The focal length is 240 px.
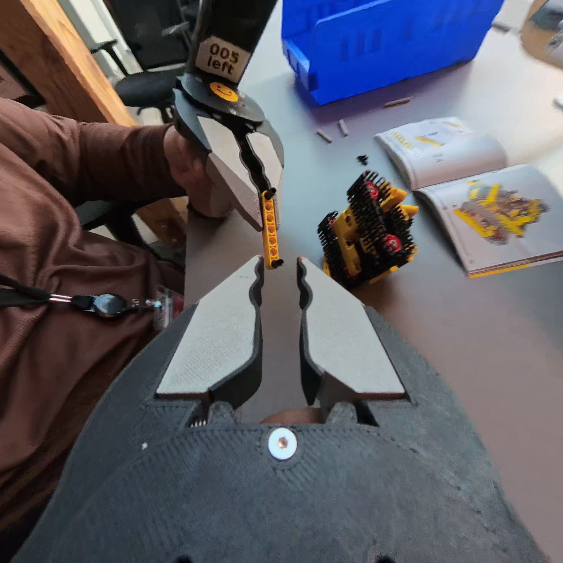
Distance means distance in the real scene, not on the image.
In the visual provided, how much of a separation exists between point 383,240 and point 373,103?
345 millimetres

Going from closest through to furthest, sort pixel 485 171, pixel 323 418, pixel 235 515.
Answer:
pixel 235 515 → pixel 323 418 → pixel 485 171

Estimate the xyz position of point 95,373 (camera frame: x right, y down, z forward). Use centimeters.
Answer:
(-18.5, 9.2, 23.5)

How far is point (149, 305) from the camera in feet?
0.92

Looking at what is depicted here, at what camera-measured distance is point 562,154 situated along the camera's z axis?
25.5 cm

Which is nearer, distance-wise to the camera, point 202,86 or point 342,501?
point 342,501

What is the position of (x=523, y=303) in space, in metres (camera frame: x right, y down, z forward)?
(0.190, 0.018, 0.186)

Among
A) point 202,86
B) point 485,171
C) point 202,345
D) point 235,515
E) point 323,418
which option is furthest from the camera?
point 485,171

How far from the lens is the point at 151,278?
32.0 cm

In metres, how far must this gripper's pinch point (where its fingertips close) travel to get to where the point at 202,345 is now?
0.09

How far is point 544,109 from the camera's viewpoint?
0.973 ft

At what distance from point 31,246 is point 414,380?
34.0 cm

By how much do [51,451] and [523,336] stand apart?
0.40m

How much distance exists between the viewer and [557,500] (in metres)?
0.13

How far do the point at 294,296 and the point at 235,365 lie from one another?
0.16 meters

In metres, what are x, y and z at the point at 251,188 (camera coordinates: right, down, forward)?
(-0.021, -0.065, 0.165)

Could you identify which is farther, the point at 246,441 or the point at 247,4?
the point at 247,4

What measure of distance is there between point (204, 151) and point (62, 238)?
22.8 cm

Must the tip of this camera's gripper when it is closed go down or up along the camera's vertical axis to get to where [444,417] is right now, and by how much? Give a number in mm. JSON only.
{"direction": "down", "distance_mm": 48}

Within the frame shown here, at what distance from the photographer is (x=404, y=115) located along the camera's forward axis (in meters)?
0.34

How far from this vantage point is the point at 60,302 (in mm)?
238

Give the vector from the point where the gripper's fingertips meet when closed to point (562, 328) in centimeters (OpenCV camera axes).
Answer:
(20.5, 4.9, 2.0)

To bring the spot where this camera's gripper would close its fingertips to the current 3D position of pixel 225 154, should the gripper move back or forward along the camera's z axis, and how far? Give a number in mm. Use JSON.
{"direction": "forward", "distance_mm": 19}

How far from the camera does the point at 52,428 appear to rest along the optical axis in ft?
0.69

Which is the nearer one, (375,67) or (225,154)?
(225,154)

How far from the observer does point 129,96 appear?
155.3cm

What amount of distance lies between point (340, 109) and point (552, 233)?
32.7 centimetres
